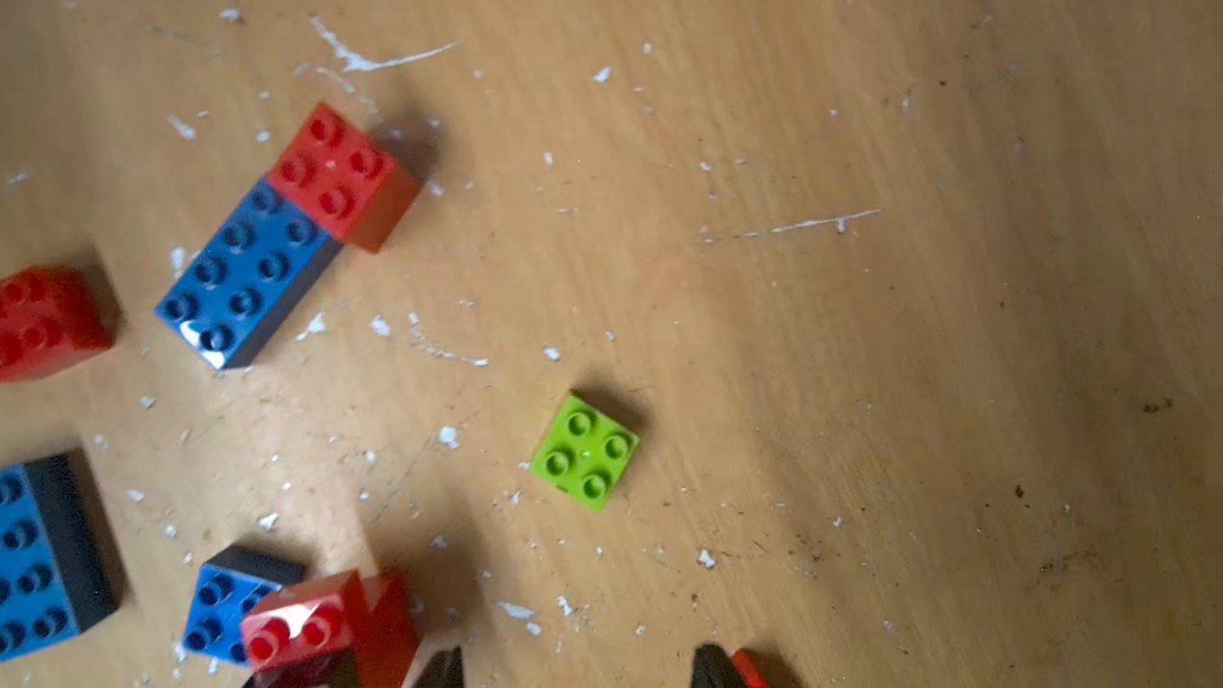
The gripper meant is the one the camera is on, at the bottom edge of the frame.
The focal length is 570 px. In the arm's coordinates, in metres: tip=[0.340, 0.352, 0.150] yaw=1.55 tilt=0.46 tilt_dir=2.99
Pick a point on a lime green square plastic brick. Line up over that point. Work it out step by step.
Lime green square plastic brick: at (588, 449)
Spot straight below the gripper: (543, 484)
Gap right in the picture ≈ 0.016 m
Gap up in the picture ≈ 0.016 m
Picture right, in the arm's axes = (cos(yaw), sin(yaw)) = (cos(1.55), sin(1.55)) = (0.021, 1.000)
Picture up, in the arm's axes = (-sin(yaw), cos(yaw)) = (-1.000, 0.021)
Move = gap right · picture right + gap up · picture up = 0.016 · (0.021, 1.000) + 0.016 · (-1.000, 0.021) = (-0.016, 0.016) m
Goal = tip + move = (0.340, 0.352) + (-0.016, 0.016) = (0.324, 0.368) m
Distance to move = √((-0.016)² + 0.016²) = 0.023 m
Lined up to begin with (within 0.02 m)? 0.023 ≥ 0.02, so no
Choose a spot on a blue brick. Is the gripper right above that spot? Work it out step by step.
Blue brick: at (265, 257)
Spot straight below the gripper: (543, 484)
Gap right in the picture ≈ -0.100 m
Gap up in the picture ≈ 0.082 m
Picture right, in the arm's axes = (cos(yaw), sin(yaw)) = (cos(1.55), sin(1.55)) = (0.021, 1.000)
Picture up, in the arm's axes = (-sin(yaw), cos(yaw)) = (-1.000, 0.021)
Move = gap right · picture right + gap up · picture up = -0.100 · (0.021, 1.000) + 0.082 · (-1.000, 0.021) = (-0.084, -0.098) m
Goal = tip + move = (0.340, 0.352) + (-0.084, -0.098) = (0.256, 0.254) m
Distance to move = √((-0.084)² + (-0.098)²) = 0.129 m
Lined up (within 0.02 m)? 0.129 ≥ 0.02, so no
